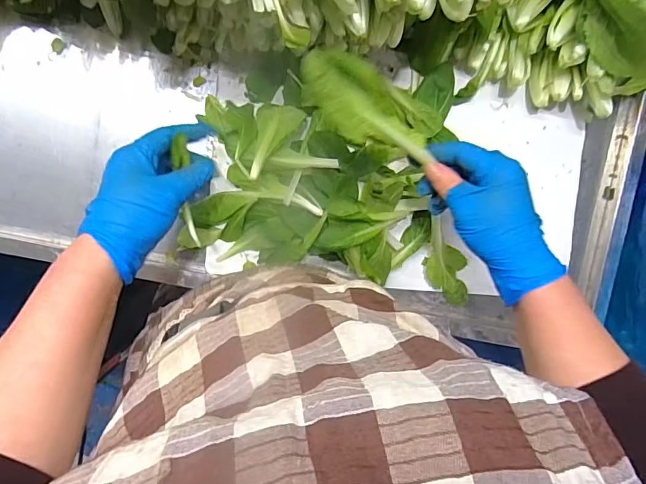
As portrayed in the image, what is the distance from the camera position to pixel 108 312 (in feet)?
1.148

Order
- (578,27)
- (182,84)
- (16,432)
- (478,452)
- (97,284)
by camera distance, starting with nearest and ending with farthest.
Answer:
1. (478,452)
2. (16,432)
3. (97,284)
4. (578,27)
5. (182,84)

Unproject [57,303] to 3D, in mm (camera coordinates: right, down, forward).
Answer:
(-184, 43, 321)

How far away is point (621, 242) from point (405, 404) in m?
0.482

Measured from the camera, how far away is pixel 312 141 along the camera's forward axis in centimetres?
49.1

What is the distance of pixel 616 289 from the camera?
54.5 cm

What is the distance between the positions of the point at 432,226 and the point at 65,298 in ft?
1.225

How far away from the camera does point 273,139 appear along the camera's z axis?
48.3 cm

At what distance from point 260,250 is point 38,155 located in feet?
0.887

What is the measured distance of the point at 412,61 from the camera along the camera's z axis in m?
0.525

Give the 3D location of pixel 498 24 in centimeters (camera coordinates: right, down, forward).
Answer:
(19.1, -23.8, 50.5)

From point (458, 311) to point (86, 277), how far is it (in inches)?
16.04

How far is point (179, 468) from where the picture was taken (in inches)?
7.07

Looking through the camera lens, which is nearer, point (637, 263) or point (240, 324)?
point (240, 324)

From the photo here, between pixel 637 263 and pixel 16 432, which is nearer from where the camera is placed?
pixel 16 432

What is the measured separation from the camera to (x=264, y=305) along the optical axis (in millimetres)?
329

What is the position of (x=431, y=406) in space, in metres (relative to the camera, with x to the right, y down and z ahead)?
(0.045, 0.068, 0.191)

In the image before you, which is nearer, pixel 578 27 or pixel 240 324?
pixel 240 324

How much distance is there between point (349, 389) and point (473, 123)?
0.446m

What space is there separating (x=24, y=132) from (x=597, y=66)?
2.017 ft

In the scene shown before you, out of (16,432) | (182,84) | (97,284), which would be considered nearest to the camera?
(16,432)

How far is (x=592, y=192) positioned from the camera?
0.563 meters

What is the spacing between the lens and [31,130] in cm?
51.3
